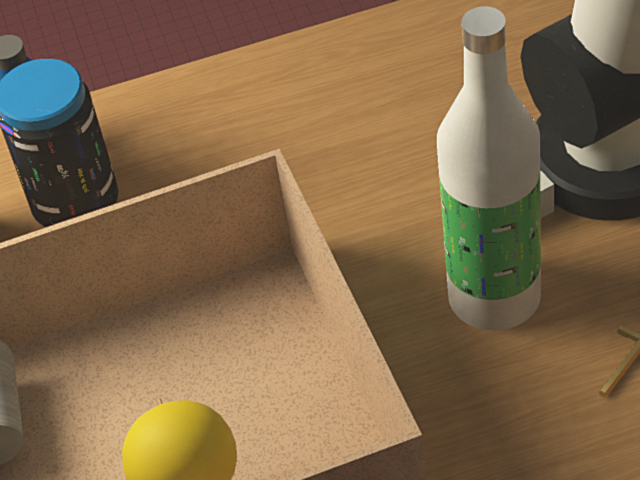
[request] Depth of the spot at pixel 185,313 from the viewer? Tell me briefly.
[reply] The spot at pixel 185,313 sits about 4.5 feet away.
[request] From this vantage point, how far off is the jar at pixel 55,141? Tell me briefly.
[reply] It's about 4.5 feet away.
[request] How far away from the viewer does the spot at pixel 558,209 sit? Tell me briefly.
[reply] About 4.6 feet.
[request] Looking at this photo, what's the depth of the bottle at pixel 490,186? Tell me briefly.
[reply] About 3.9 feet.
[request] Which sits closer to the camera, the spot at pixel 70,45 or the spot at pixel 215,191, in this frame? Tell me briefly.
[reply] the spot at pixel 215,191
